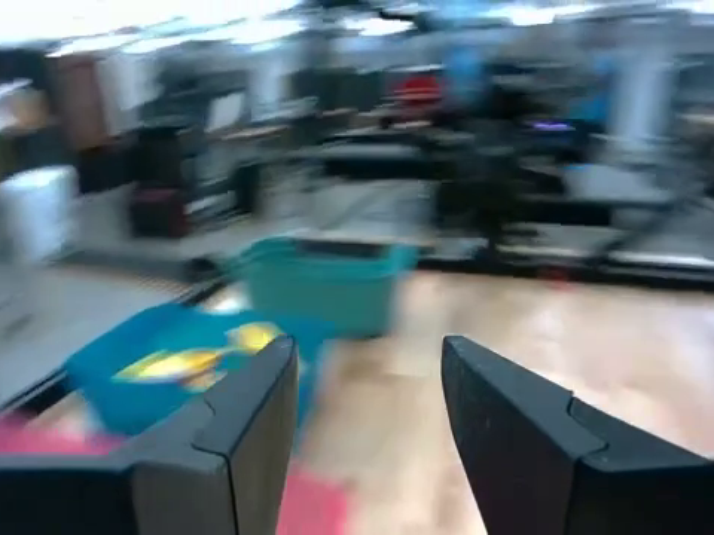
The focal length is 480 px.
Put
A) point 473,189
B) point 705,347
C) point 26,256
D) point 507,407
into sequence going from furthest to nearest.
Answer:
point 26,256
point 473,189
point 705,347
point 507,407

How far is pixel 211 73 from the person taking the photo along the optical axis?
11.313 feet

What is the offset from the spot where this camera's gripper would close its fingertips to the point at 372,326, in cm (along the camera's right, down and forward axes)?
(1.3, 4.5, 42.6)

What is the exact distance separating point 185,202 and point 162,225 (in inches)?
10.18

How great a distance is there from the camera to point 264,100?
3.52 m

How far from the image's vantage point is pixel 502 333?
0.54 meters

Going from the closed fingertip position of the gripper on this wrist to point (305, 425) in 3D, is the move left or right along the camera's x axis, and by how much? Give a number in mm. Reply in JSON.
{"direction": "left", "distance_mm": 45}

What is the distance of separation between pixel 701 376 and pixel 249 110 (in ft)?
11.56

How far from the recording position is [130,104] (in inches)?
136.68

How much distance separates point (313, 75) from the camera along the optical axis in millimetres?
2961

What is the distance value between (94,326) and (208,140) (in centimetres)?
174.6

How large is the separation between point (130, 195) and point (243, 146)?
0.98 meters

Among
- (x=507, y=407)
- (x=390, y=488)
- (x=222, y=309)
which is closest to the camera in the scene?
(x=507, y=407)

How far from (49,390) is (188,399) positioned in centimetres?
17.4

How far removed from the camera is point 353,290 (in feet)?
1.68

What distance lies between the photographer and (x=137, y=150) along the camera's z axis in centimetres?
360.4

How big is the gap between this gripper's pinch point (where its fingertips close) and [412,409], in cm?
32.0

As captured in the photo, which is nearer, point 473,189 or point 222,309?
point 222,309

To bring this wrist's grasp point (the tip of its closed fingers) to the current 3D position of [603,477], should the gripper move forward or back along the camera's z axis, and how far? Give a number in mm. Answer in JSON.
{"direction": "back", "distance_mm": 55}

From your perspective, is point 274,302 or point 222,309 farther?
point 222,309

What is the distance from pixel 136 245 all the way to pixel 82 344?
1.65 meters

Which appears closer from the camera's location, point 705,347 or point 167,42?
point 705,347

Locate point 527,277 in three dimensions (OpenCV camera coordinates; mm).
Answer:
(243, 14, 708)

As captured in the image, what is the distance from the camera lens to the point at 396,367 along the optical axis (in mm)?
474

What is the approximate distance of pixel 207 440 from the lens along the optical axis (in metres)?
0.06

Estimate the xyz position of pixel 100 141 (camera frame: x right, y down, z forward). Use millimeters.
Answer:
(-1952, -956, 3530)

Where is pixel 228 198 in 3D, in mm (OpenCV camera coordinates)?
(-1043, -557, 3831)
